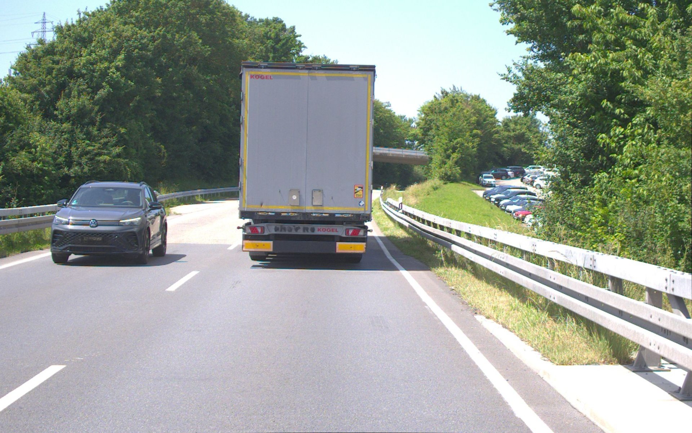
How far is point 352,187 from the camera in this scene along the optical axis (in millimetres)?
23068

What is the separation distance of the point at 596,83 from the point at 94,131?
47211 mm

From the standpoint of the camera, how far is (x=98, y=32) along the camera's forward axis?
7451 centimetres

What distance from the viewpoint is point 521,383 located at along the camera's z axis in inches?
387

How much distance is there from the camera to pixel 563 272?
1249 centimetres

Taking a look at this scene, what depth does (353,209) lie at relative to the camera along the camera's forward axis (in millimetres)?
22948

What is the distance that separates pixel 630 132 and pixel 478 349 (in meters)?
15.7

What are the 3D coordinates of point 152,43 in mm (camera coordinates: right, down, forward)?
(-11871, -10436, 76816)

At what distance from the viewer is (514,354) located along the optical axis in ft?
37.6

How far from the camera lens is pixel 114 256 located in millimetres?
25714

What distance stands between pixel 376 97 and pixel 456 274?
358 centimetres

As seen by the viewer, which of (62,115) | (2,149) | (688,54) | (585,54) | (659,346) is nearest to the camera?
(659,346)

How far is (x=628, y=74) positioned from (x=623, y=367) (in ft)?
58.9

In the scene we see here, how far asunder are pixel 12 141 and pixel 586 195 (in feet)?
139

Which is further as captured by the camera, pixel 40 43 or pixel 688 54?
pixel 40 43

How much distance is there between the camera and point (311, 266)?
23659 millimetres

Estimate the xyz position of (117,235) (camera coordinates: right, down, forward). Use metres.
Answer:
(-4.56, 0.46, 24.85)

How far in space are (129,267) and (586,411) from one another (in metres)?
15.0

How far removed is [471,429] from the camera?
7.80m

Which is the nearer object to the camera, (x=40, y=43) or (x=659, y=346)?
(x=659, y=346)

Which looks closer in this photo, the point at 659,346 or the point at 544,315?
the point at 659,346

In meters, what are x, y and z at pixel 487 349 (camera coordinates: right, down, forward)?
(1.36, 1.30, 11.76)

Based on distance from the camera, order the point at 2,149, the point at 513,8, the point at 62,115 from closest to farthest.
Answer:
the point at 513,8 → the point at 2,149 → the point at 62,115
